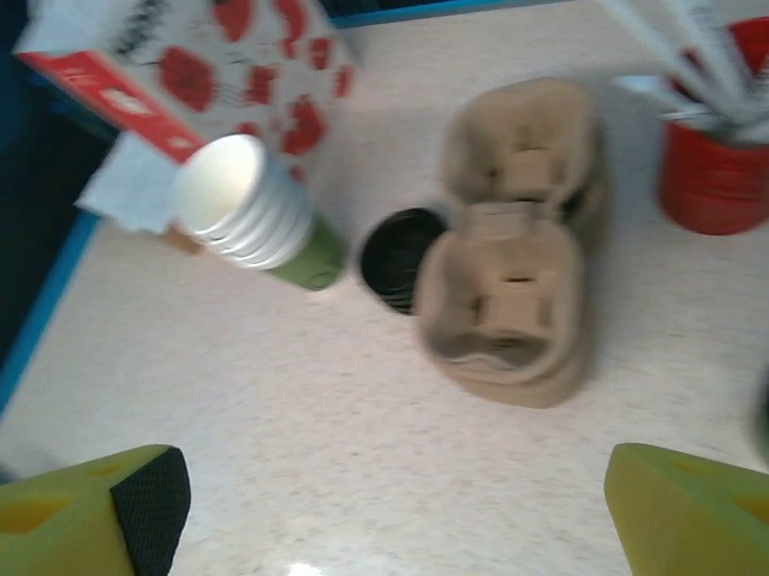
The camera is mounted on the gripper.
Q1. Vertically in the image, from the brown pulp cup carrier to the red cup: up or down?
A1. Up

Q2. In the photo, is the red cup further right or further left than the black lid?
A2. Right

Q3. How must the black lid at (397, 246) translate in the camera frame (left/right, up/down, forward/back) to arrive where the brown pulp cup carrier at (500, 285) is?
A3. Right by 7.2 cm, then down by 3.7 cm, then back by 9.9 cm

